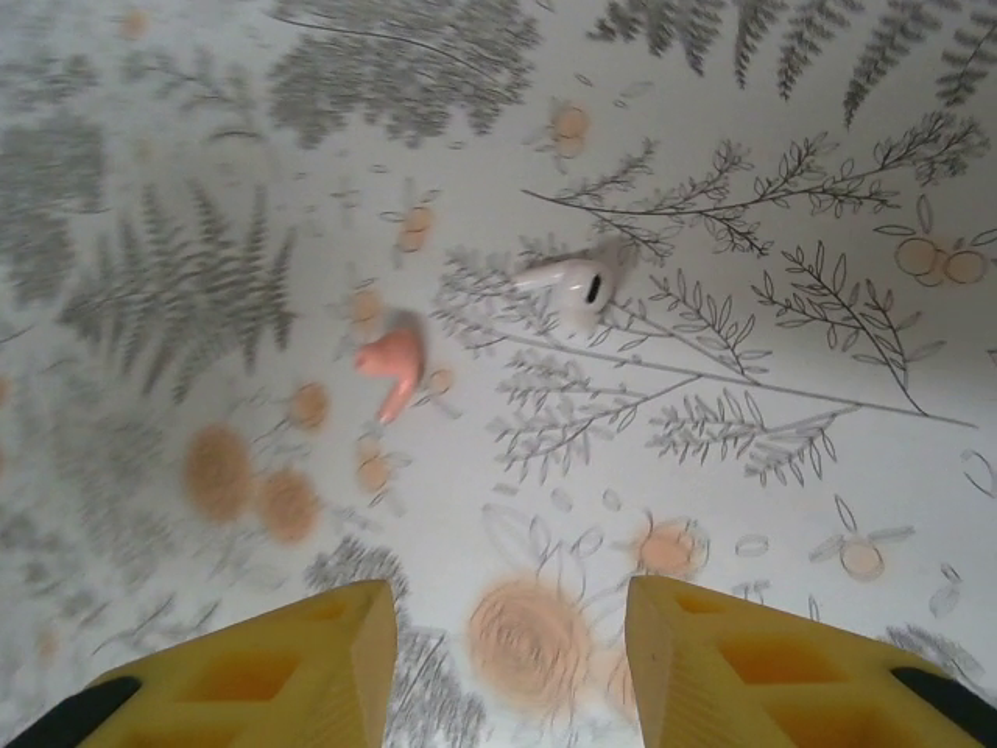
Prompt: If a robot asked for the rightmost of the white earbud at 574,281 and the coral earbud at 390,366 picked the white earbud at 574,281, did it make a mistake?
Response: No

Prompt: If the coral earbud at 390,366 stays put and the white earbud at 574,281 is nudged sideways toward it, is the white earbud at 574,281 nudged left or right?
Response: Left

